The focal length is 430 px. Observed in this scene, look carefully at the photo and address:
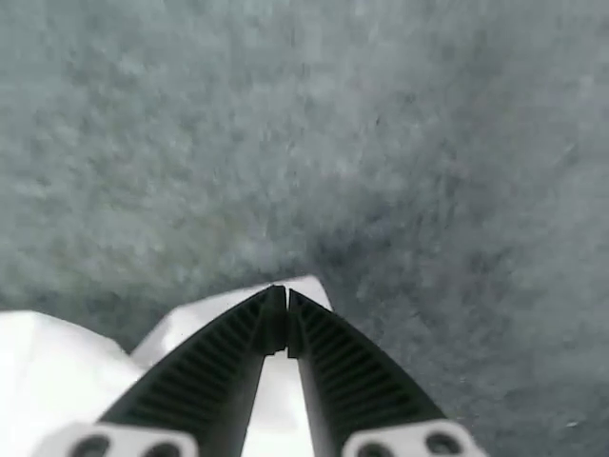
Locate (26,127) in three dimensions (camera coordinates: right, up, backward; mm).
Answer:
(-101, 36, -151)

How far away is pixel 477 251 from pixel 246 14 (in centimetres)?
12.6

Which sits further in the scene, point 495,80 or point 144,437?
point 495,80

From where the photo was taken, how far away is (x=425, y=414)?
3.23 inches

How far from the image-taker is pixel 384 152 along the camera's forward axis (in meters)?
0.16

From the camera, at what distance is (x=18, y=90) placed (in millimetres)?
152

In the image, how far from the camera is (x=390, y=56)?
16.9cm

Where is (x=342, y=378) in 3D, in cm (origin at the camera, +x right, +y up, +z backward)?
(0.6, -3.2, -9.3)

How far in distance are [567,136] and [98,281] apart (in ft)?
0.61

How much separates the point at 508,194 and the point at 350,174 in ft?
0.21

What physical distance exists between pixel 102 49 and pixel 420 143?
0.404 ft

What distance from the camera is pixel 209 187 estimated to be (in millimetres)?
156

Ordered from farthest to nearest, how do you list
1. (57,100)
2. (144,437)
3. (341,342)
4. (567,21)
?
(567,21) → (57,100) → (341,342) → (144,437)

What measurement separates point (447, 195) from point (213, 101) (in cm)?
9.5

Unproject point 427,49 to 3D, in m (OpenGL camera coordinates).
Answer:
(0.045, 0.071, -0.171)

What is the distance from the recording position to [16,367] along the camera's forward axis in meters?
0.13

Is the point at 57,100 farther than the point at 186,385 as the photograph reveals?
Yes

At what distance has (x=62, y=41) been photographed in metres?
0.16

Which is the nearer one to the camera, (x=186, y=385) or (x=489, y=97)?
(x=186, y=385)

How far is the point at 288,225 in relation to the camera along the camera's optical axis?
157 mm

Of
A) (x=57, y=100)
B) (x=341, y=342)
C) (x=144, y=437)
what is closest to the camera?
(x=144, y=437)

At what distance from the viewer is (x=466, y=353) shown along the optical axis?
15.9cm

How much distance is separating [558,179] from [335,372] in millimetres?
131
